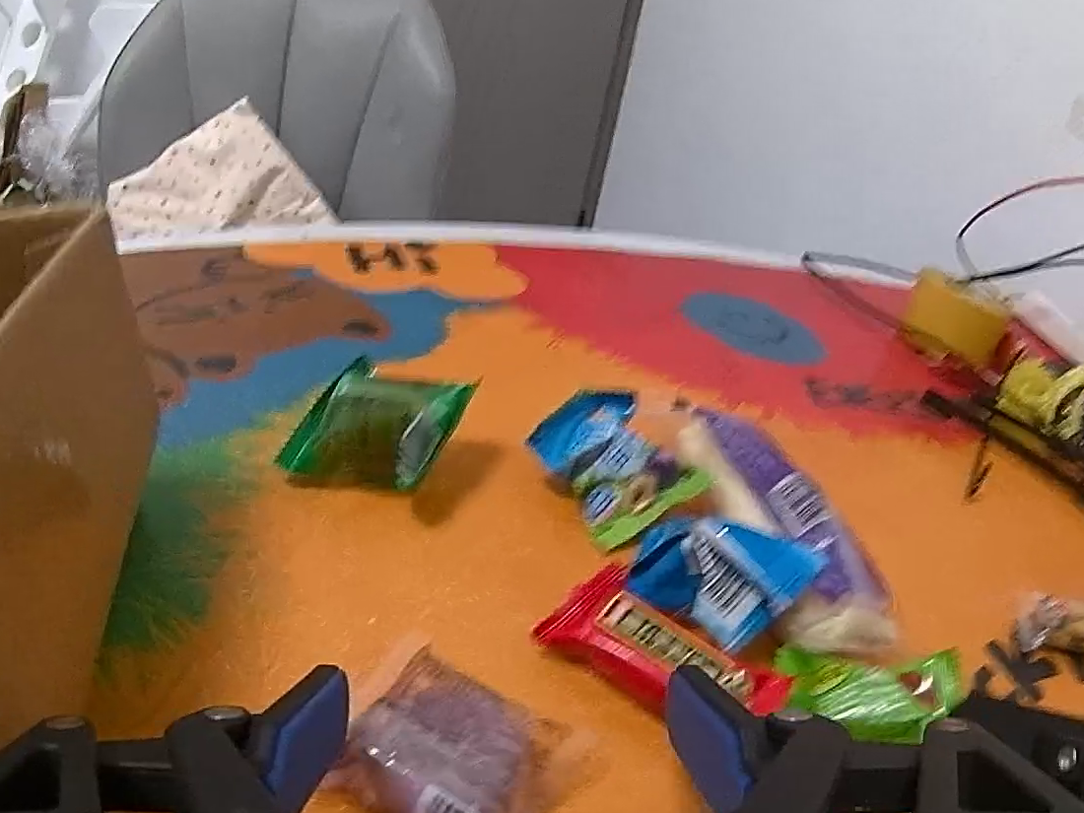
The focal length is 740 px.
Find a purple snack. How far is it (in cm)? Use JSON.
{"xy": [444, 748], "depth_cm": 15.7}
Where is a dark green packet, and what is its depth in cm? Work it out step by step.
Location: (375, 438)
Edge pixels: (361, 486), (387, 377)
Apparent size = √((387 - 361)² + (486 - 377)²) = 112 px
Real size ≈ 3.8 cm
Depth = focal length · real size / apparent size = 740 · 3.8 / 112 = 25.1 cm
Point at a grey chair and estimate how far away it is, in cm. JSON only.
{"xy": [277, 102], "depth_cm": 84.7}
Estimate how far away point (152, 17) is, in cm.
72.7
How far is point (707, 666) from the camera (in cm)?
19.3
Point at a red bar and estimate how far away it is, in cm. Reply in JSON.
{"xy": [656, 640], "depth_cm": 19.8}
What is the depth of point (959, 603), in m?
0.260
